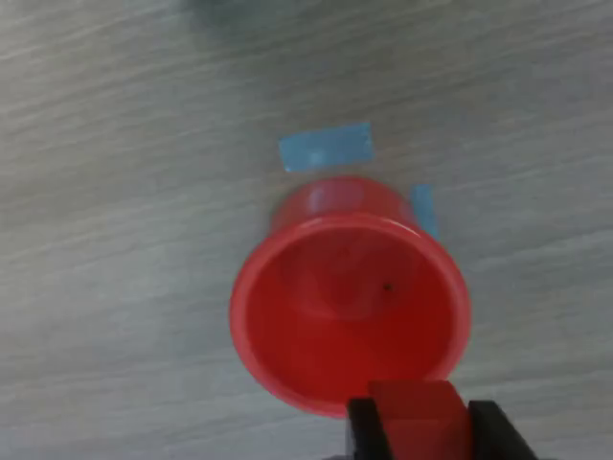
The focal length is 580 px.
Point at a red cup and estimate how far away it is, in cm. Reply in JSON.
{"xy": [350, 299], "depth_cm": 30.0}
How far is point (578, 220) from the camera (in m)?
0.29
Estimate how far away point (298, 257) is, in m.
0.29
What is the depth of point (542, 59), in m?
0.26
